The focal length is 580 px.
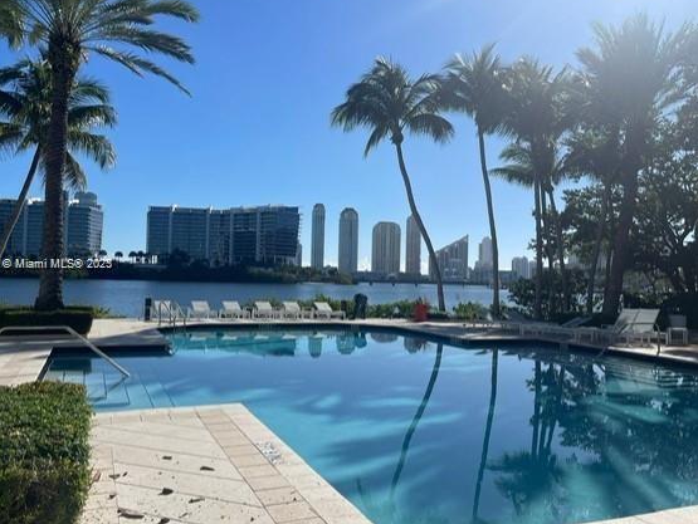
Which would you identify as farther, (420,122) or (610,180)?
(420,122)

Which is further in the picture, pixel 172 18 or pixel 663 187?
pixel 663 187

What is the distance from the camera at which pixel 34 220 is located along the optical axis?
40.7 meters

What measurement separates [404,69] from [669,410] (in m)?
18.0

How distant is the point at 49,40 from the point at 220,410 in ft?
35.0

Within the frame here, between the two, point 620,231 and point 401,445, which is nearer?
point 401,445

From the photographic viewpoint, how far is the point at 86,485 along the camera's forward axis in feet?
9.18

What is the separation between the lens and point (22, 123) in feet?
60.7

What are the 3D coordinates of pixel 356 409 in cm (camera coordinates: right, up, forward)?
(11, -211, 832)

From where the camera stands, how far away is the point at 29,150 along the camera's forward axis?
19.6m

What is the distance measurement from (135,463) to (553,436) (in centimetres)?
516

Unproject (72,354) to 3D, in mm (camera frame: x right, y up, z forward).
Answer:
(-5655, -1903, 11780)

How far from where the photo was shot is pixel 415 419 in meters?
7.88

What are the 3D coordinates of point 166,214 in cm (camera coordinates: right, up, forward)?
(-2028, 530, 6431)

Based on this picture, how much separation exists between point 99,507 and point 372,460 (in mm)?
2996

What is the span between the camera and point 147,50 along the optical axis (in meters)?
14.5

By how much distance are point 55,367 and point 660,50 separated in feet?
61.3

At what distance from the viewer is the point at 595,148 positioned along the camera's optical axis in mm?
20486

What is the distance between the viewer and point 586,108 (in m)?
19.3

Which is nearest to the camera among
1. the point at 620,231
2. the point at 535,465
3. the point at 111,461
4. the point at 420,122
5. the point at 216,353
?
the point at 111,461

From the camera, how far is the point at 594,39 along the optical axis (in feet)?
61.9

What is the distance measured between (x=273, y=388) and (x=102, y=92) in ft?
46.5

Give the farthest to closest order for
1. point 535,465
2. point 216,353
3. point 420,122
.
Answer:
point 420,122, point 216,353, point 535,465
